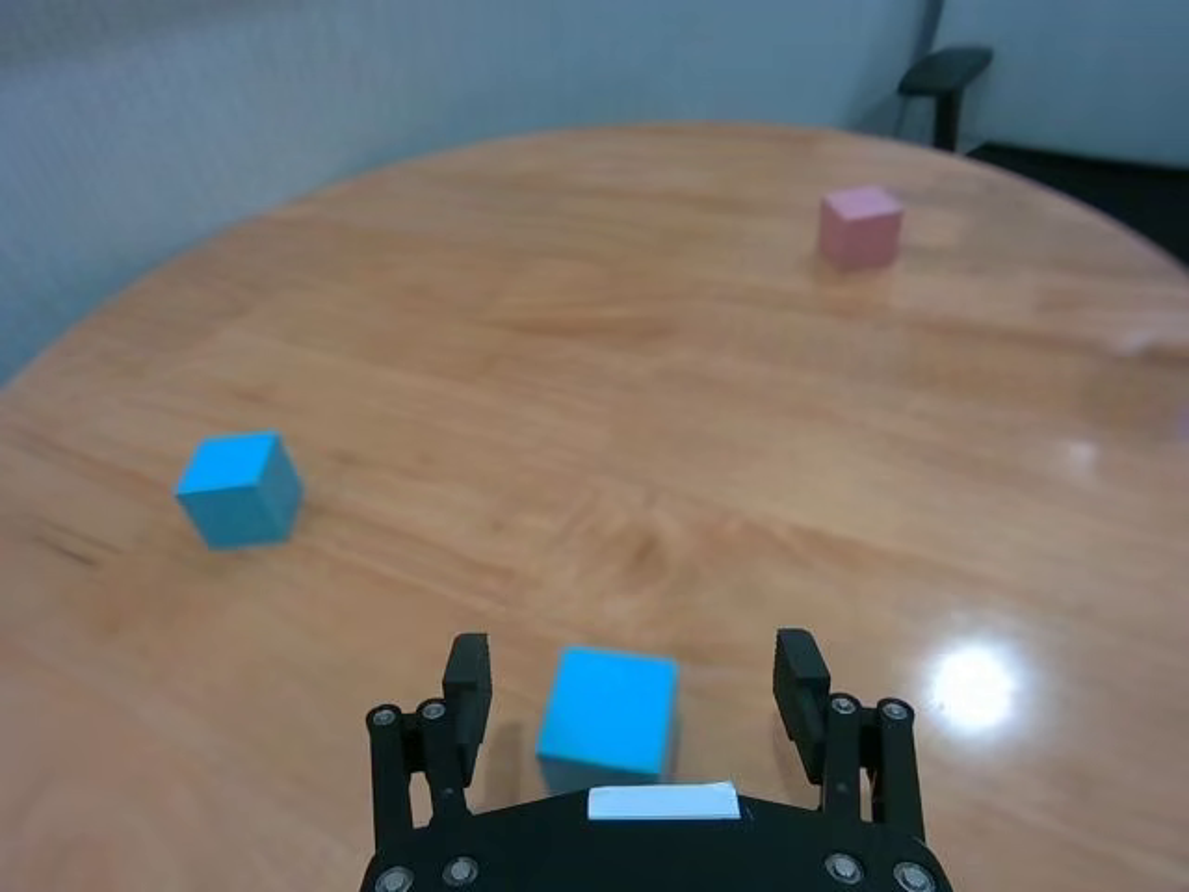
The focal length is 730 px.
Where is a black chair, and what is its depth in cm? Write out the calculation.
Location: (946, 77)
Opposite edges: (904, 74), (963, 98)
Apparent size = sqrt((963 - 904)^2 + (98 - 74)^2) = 64 px
Actual size ≈ 9.2 cm
Distance = focal length * actual size / apparent size = 730 * 9.2 / 64 = 104.9 cm
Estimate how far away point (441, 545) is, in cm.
26.4
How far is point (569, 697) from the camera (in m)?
0.18
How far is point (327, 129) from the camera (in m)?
0.54
